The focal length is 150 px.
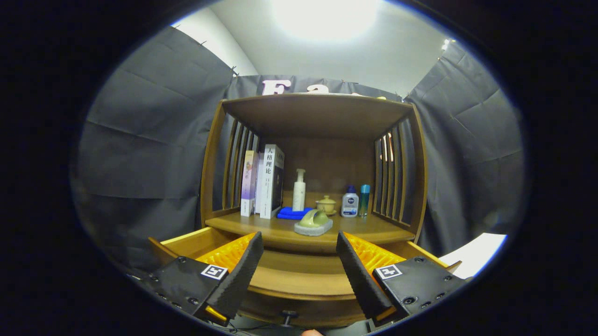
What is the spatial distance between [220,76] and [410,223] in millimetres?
1768

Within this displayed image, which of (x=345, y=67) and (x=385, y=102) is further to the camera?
(x=345, y=67)

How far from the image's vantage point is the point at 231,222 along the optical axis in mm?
369

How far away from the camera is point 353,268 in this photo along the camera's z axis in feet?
0.285

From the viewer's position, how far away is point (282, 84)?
132.3 cm

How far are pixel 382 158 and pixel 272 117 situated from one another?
44.2 centimetres

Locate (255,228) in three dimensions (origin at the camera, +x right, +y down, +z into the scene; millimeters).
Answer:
(-119, 156, 346)

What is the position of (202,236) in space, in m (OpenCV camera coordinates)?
(-0.243, 0.171, 0.279)

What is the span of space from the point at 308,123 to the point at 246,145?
0.252 metres

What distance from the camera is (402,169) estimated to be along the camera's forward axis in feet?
1.254

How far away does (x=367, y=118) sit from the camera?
16.88 inches

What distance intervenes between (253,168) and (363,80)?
2601 millimetres

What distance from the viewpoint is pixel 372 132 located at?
53.3 centimetres

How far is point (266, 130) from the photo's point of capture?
2.007ft

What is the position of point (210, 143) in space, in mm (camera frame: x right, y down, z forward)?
(-236, -92, 335)

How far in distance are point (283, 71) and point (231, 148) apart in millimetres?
2928

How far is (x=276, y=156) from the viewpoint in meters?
0.502

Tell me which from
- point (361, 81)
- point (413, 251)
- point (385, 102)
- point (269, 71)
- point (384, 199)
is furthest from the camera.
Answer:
point (269, 71)

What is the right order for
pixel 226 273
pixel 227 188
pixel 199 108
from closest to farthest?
pixel 226 273
pixel 227 188
pixel 199 108

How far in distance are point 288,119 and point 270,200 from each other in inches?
12.36

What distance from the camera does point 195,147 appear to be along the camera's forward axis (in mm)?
802

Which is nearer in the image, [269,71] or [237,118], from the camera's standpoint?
[237,118]

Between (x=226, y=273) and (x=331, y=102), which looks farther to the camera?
(x=331, y=102)
